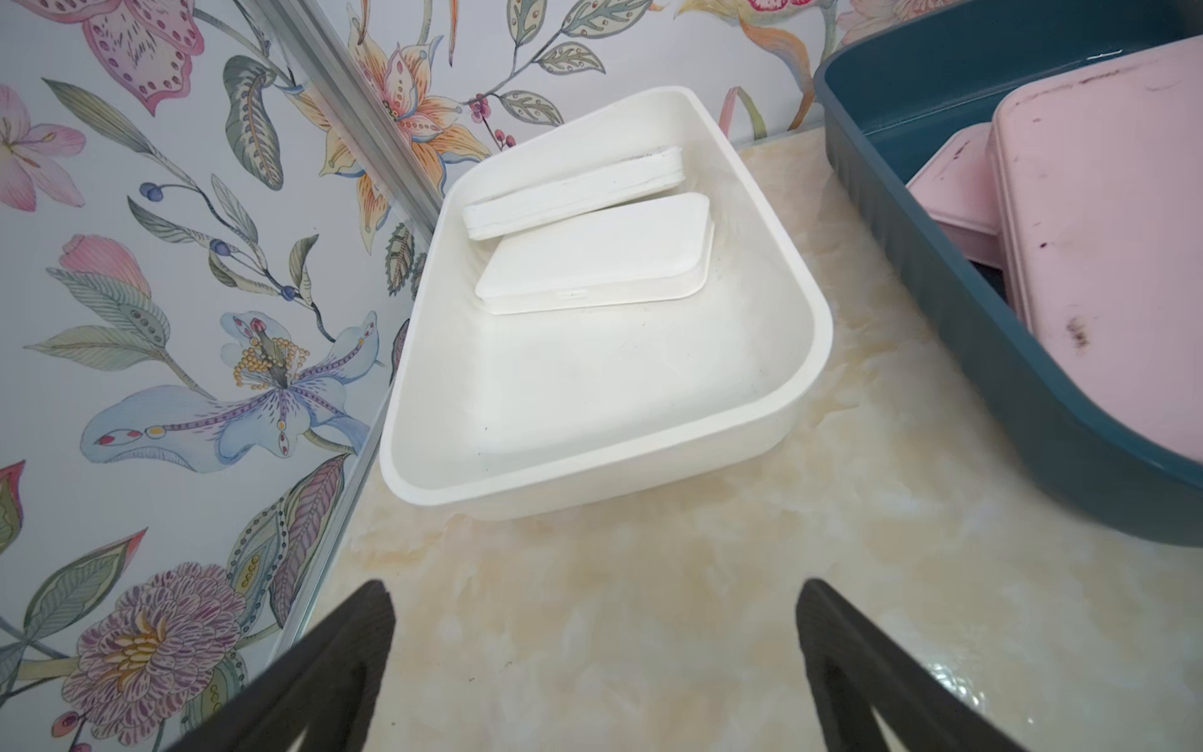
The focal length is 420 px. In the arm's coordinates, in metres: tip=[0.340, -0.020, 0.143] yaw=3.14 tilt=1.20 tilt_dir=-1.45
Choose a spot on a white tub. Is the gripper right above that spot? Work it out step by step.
White tub: at (586, 403)
Spot straight below the gripper: (688, 679)
Error right in the picture ≈ -0.048 m
Error up in the picture ≈ 0.149 m
Picture right, in the arm's axes = (cos(yaw), sin(yaw)) = (cos(3.14), sin(3.14)) = (-1.000, 0.002)
Picture up, in the arm's axes = (-sin(yaw), cos(yaw)) = (-0.002, -1.000)
Move = error right × picture right + error up × picture up = -0.048 × (-1.000, 0.002) + 0.149 × (-0.002, -1.000) = (0.048, -0.149) m
Goal = tip + move = (0.340, -0.020) + (0.048, -0.149) = (0.388, -0.169) m
Distance to move = √(0.048² + (-0.149)²) = 0.157 m
Lined up (within 0.02 m)? 0.157 ≥ 0.02, so no
